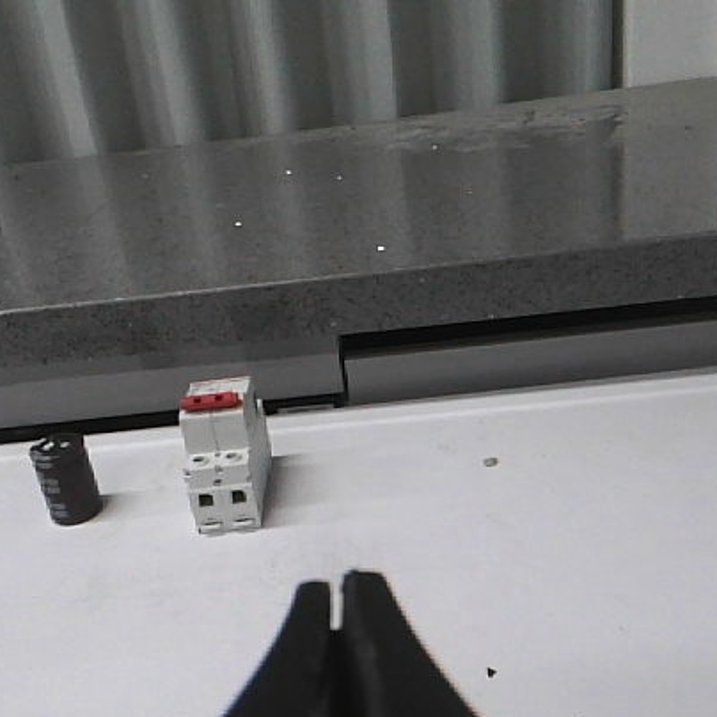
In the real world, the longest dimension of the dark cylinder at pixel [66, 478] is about 0.053 meters.
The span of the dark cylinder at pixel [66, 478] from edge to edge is 0.027 meters.
